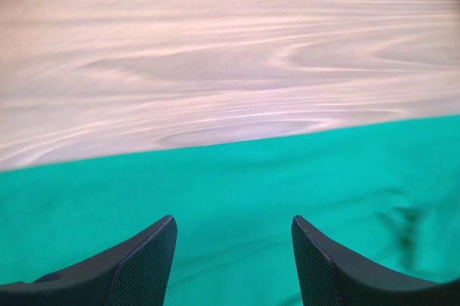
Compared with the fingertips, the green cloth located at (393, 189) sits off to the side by 162 mm to the right.
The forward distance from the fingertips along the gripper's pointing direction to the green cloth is 114 mm.
